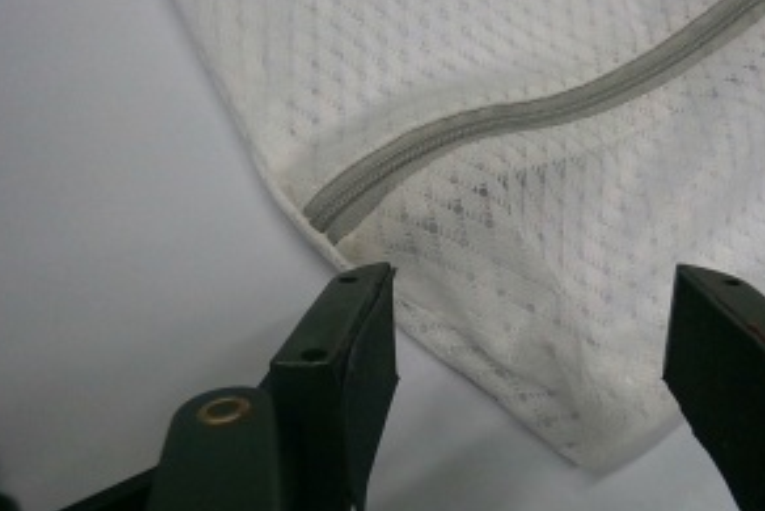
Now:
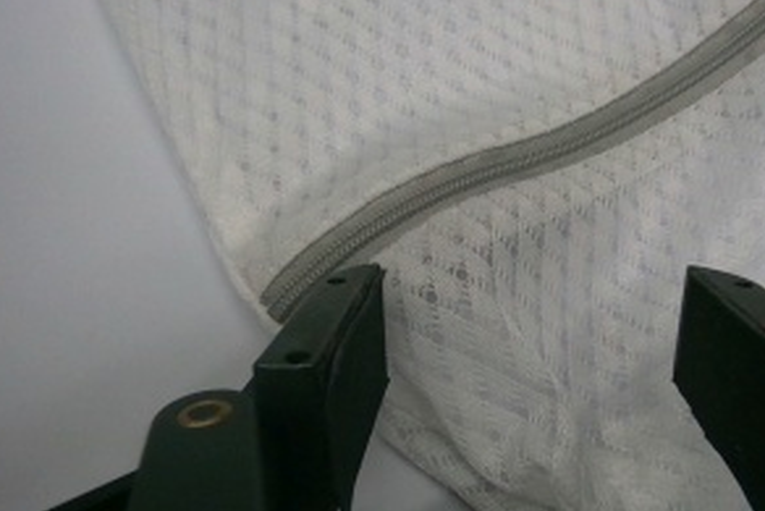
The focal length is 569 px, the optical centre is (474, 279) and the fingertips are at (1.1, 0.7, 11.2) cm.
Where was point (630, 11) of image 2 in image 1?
[612, 8]
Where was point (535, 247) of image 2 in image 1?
[539, 182]
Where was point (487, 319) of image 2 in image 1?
[505, 228]
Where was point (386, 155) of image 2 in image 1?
[413, 102]
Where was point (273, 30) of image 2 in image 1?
out of view
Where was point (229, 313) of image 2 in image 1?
[271, 226]
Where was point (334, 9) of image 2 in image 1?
out of view
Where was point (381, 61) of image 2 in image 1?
[406, 29]
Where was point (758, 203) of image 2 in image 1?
[715, 161]
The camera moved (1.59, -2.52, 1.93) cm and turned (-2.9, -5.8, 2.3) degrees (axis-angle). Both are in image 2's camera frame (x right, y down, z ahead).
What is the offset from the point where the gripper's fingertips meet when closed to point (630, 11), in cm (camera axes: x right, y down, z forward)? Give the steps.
Match in image 1: (612, 8)
Lens distortion: small
Corrected for the turn = (612, 8) rotated by (2.9, 5.8, -2.3) degrees = (667, -44)
Parallax in y = -44 - 11 = -55 px
Pixels from centre = -44 - 279 = -323 px
Depth = (focal length · move down - pixels from centre · move ahead) / parallax = (569 · (-2.52) - (-323) · 1.93) / (-55) = (-1433.88 - (-623.39)) / (-55) = -810.49 / (-55) = 14.7 cm
Right of the camera = (x - centre x) · depth / focal length = (630 - 474) · 14.7 / 569 = 4.0 cm
Down from the camera = (y - centre y) · depth / focal length = (11 - 279) · 14.7 / 569 = -6.9 cm
From the fingertips = (right, down, depth) - fingertips = (4.0, -6.9, 14.7) - (1.1, 0.7, 11.2) = (2.9, -7.6, 3.5) cm
Between the fingers? no
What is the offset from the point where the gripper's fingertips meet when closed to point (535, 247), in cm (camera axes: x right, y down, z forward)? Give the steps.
Match in image 1: (539, 182)
Lens distortion: small
Corrected for the turn = (539, 182) rotated by (2.9, 5.8, -2.3) degrees = (595, 146)
Parallax in y = 146 - 247 = -101 px
Pixels from centre = 146 - 279 = -133 px
Depth = (focal length · move down - pixels from centre · move ahead) / parallax = (569 · (-2.52) - (-133) · 1.93) / (-101) = (-1433.88 - (-256.69)) / (-101) = -1177.19 / (-101) = 11.7 cm
Right of the camera = (x - centre x) · depth / focal length = (535 - 474) · 11.7 / 569 = 1.3 cm
Down from the camera = (y - centre y) · depth / focal length = (247 - 279) · 11.7 / 569 = -0.7 cm
From the fingertips = (right, down, depth) - fingertips = (1.3, -0.7, 11.7) - (1.1, 0.7, 11.2) = (0.2, -1.4, 0.5) cm
Between the fingers? maybe
